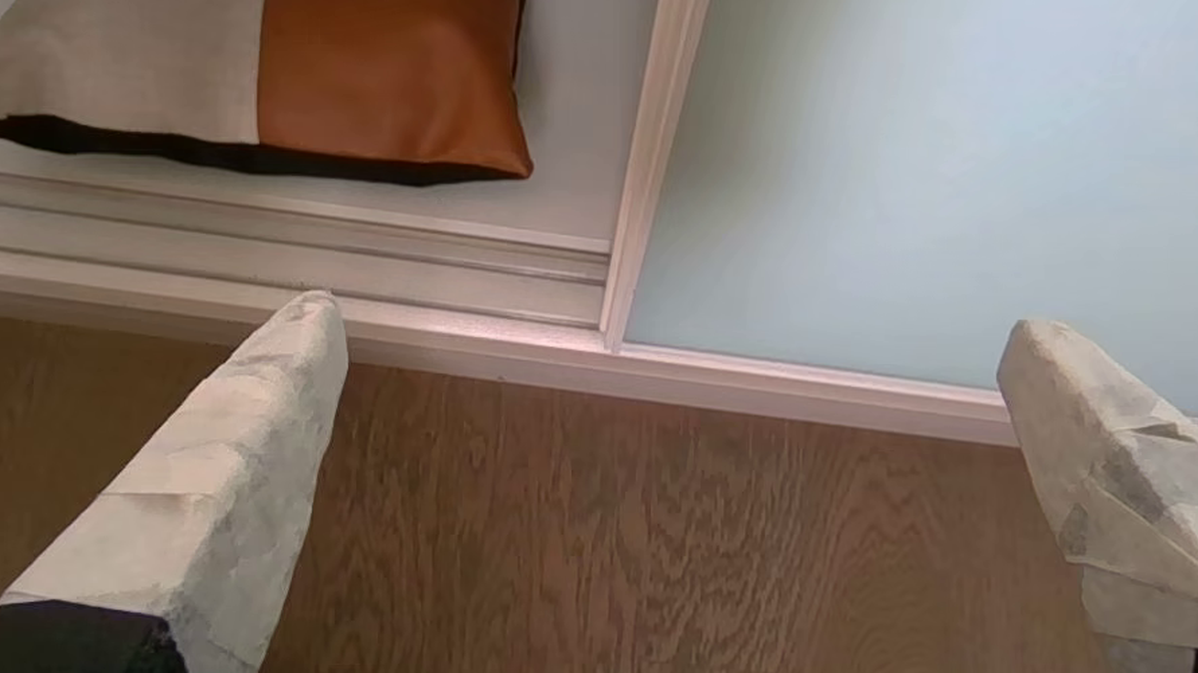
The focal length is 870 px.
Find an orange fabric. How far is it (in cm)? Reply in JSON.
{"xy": [393, 6], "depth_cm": 63.7}
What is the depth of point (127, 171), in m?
0.713
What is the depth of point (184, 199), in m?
0.712
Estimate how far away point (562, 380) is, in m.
0.744
